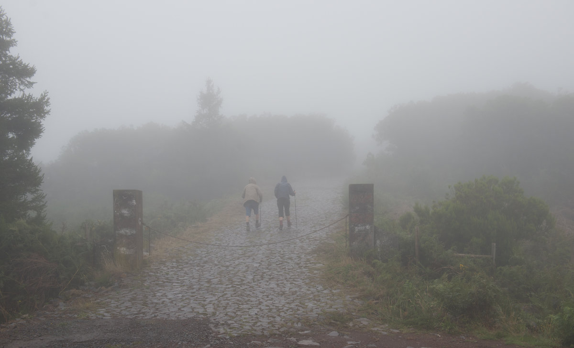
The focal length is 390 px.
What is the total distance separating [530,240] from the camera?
426 inches

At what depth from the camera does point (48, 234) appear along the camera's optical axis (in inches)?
297

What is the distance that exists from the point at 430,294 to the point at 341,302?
144 centimetres

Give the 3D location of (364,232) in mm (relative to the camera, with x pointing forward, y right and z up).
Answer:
(9430, 1875, -1414)

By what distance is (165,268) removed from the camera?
30.3ft

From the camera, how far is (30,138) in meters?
13.5

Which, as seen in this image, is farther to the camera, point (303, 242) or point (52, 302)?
point (303, 242)

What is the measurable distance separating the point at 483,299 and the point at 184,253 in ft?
25.8

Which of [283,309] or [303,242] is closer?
[283,309]

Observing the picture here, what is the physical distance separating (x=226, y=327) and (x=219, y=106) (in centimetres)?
3249

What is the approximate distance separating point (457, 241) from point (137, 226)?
8.02m

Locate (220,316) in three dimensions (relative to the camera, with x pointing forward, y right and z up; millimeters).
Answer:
(5855, -1000, -2139)

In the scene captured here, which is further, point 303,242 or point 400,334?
point 303,242

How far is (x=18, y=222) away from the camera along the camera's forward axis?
24.6 feet

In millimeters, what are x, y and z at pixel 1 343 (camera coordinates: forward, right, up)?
(4742, -3468, -2063)

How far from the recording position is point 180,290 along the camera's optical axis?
7.47 meters

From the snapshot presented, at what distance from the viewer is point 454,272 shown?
809 centimetres

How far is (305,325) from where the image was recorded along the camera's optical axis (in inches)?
215

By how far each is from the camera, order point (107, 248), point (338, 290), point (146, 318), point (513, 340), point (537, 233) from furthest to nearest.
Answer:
1. point (537, 233)
2. point (107, 248)
3. point (338, 290)
4. point (146, 318)
5. point (513, 340)

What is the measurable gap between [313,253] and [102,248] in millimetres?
5181

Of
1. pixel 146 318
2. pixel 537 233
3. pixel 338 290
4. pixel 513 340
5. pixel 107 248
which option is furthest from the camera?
pixel 537 233

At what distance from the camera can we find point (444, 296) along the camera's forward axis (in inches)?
228

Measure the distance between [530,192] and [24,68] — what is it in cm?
2814
